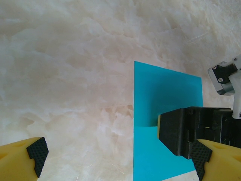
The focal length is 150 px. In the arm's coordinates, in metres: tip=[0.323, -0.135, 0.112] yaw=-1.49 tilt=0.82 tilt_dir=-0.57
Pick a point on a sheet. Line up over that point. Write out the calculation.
Sheet: pixel (165, 94)
Where the gripper would land: (73, 132)
Gap right in the picture: about 0.160 m
Gap up in the picture: about 0.058 m
Picture right, in the arm's axes = (cos(yaw), sin(yaw)) = (cos(-1.49), sin(-1.49)) = (0.081, -0.997)
Picture up, in the arm's axes = (-sin(yaw), cos(yaw)) = (0.997, 0.081)
Move = gap right * picture right + gap up * picture up = 0.160 * (0.081, -0.997) + 0.058 * (0.997, 0.081) = (0.071, -0.155) m
Target = tip + move = (0.323, -0.135) + (0.071, -0.155) = (0.394, -0.290) m
Distance to move = sqrt(0.071^2 + (-0.155)^2) = 0.170 m
Lined up already (within 0.02 m)? 0.170 >= 0.02, so no
